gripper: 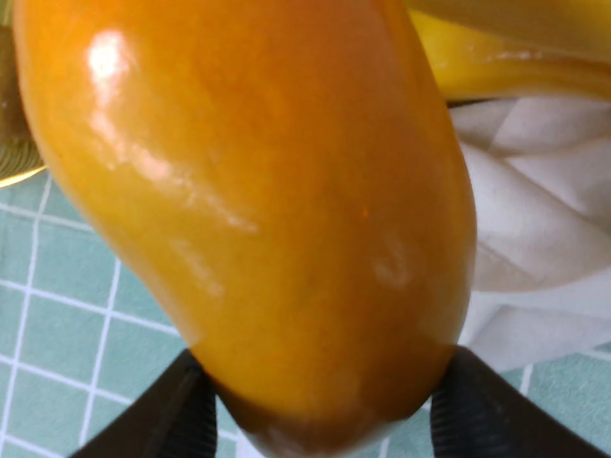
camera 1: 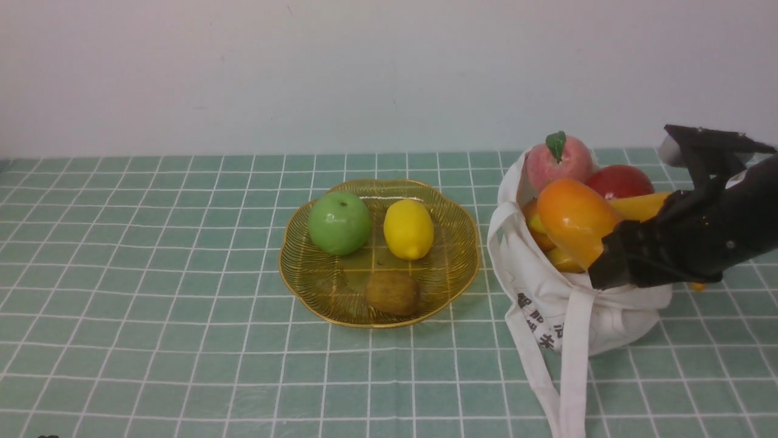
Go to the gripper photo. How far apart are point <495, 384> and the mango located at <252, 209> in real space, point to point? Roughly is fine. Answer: 2 inches
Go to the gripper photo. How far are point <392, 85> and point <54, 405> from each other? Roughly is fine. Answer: 11 inches
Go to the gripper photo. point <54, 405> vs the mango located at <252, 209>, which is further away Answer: point <54, 405>
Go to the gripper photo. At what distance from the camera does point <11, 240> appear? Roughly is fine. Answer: 12 inches
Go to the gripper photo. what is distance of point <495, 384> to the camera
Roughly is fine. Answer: 4 inches
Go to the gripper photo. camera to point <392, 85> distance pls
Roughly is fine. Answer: 3 inches
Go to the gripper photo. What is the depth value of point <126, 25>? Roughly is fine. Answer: 3 inches
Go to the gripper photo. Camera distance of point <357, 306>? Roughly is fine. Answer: 3 inches
